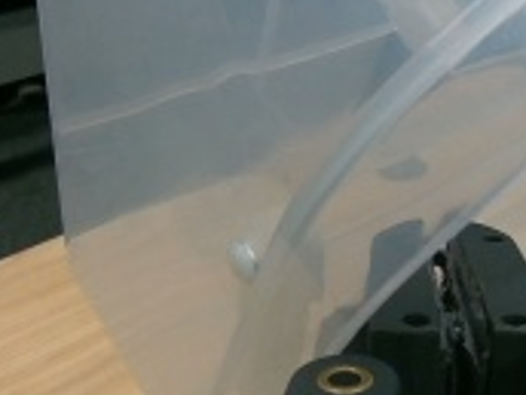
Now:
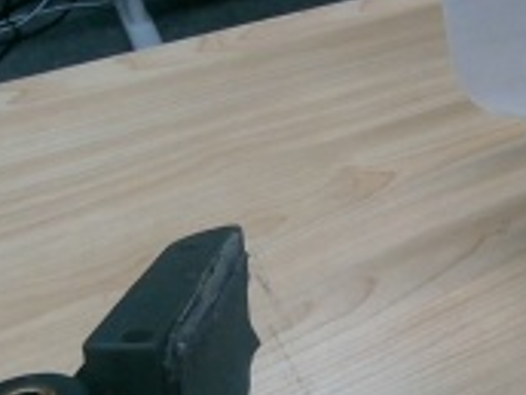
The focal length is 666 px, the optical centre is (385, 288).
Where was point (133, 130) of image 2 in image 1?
out of view
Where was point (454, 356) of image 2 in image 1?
out of view
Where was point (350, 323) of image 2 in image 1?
out of view
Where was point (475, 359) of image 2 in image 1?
out of view
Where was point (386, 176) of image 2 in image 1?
out of view
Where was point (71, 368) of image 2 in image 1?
out of view
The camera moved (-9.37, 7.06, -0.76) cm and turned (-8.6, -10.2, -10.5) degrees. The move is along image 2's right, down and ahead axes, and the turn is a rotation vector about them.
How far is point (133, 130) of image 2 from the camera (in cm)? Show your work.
Match in image 1: out of view, so can't triangulate
Depth ≈ 38.7 cm
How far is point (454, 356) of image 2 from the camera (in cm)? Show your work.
Match in image 1: out of view, so can't triangulate
Depth ≈ 29.5 cm
